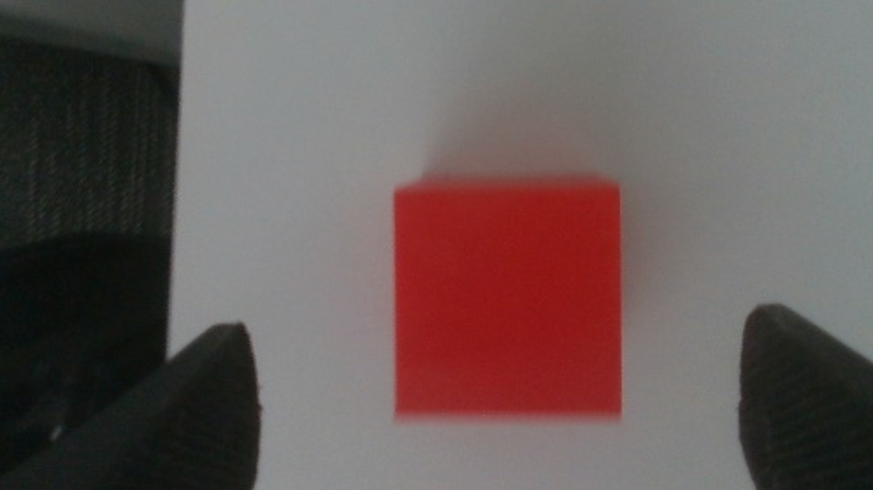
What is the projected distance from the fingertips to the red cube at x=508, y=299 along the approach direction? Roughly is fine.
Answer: Approximately 0.05 metres.
